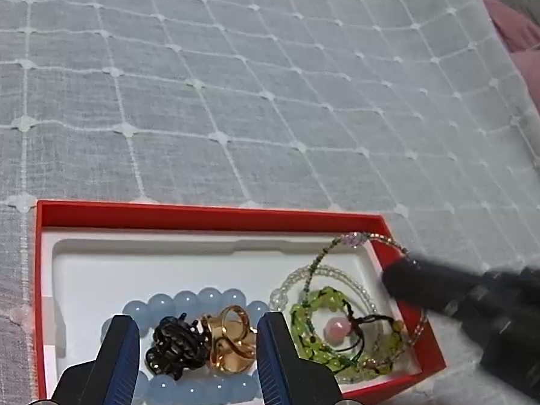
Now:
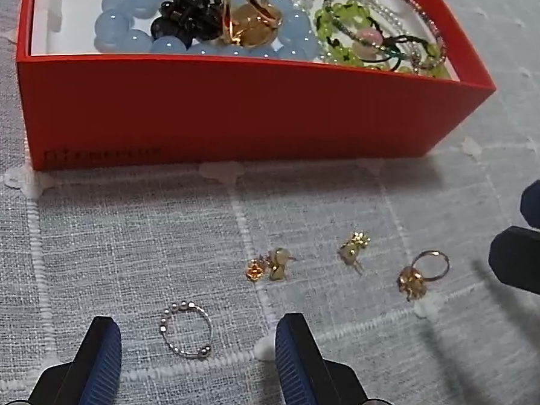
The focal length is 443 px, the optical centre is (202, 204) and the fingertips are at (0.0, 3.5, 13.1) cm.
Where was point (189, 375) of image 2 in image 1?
out of view
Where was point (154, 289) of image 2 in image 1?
out of view
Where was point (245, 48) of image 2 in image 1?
[226, 377]
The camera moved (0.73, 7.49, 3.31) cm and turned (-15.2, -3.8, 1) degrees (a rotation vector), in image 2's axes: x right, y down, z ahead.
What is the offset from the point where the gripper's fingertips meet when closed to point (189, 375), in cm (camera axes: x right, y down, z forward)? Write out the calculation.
Same point in image 1: out of view, so can't triangulate
Depth: about 12.7 cm
Right of the camera: about -0.4 cm
Down from the camera: about 5.2 cm
Offset = (right, down, depth) - fingertips = (-0.4, 5.2, 12.7) - (0.0, 3.5, 13.1) = (-0.4, 1.7, -0.4) cm
Is that point where the fingertips would close? maybe
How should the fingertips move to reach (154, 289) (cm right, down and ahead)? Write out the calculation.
Same point in image 1: out of view, so can't triangulate
Depth: about 13.9 cm
Right of the camera = (x - centre x) * depth / focal length = (154 - 202) * 13.9 / 443 = -1.5 cm
Down from the camera = (y - centre y) * depth / focal length = (289 - 204) * 13.9 / 443 = 2.7 cm
Offset = (right, down, depth) - fingertips = (-1.5, 2.7, 13.9) - (0.0, 3.5, 13.1) = (-1.5, -0.8, 0.8) cm
Is that point where the fingertips would close? maybe
